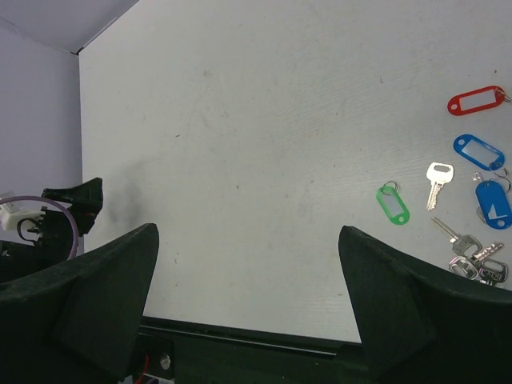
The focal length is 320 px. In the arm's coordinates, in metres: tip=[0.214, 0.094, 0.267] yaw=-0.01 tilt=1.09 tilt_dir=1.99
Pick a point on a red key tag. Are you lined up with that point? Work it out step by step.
Red key tag: pixel (482, 99)
Going straight down, the gripper lands at: (393, 221)
Error right in the image: about 0.090 m
Error up in the image: about 0.126 m
Image right, in the arm's axes = (cos(yaw), sin(yaw)) = (cos(-0.01), sin(-0.01)) = (1.000, -0.010)
Image up, in the arm's axes = (-sin(yaw), cos(yaw)) = (0.010, 1.000)
Move = error right * image right + error up * image up = 0.090 * (1.000, -0.010) + 0.126 * (0.010, 1.000) = (0.091, 0.125) m
Target = tip + move = (0.214, 0.094) + (0.091, 0.125) = (0.305, 0.219) m
Distance to move = sqrt(0.091^2 + 0.125^2) = 0.155 m
Lined up (within 0.02 m)? 0.155 >= 0.02, so no
